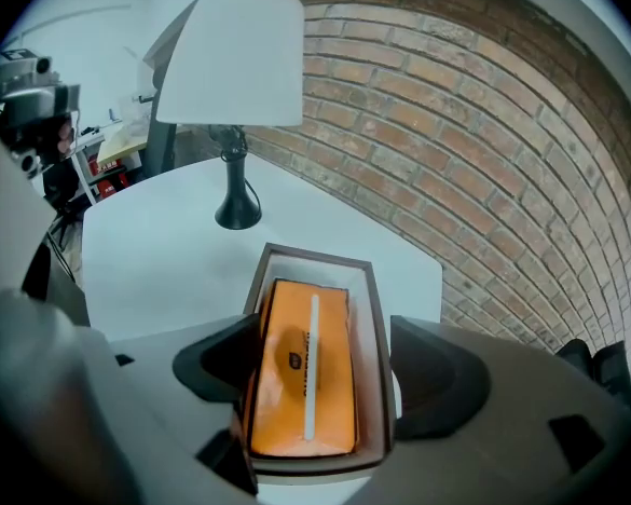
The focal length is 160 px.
Work out how far the dark brown open-topped container @ (380, 340) is from the camera's viewpoint.
(A) 30 centimetres (B) 14 centimetres
-> (B)
From where this photo was taken, how far away is the spot at (314, 275)?
(A) 35 centimetres (B) 18 centimetres
-> (B)
Does the spot at (403, 244) fall at a range of less than 30 centimetres from the camera?
(A) Yes (B) No
-> (B)
depth of the spot at (173, 246)
(A) 25 centimetres (B) 4 centimetres (C) 7 centimetres (D) 13 centimetres
-> (A)
I'd like to know the distance between the spot at (403, 244) and the dark brown open-topped container @ (380, 340).
(A) 61 centimetres (B) 19 centimetres (C) 11 centimetres (D) 34 centimetres
-> (D)
Tell me: the spot at (373, 165) or the spot at (427, 315), which is nearer the camera?
(A) the spot at (427, 315) (B) the spot at (373, 165)
-> (A)
